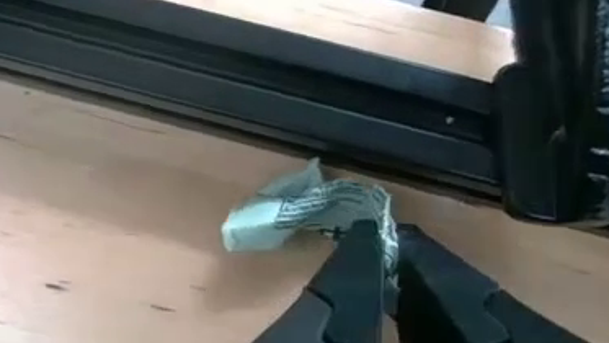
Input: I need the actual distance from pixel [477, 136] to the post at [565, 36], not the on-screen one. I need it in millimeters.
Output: 29 millimeters.
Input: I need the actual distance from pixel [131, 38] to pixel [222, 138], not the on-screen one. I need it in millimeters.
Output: 28 millimeters.
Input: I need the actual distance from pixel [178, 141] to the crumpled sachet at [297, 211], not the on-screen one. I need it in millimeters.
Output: 33 millimeters.
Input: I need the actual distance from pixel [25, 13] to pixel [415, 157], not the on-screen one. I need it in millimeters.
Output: 88 millimeters.
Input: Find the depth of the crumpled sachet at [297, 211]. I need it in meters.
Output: 0.104 meters.
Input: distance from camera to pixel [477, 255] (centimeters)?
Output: 10.8 centimeters.
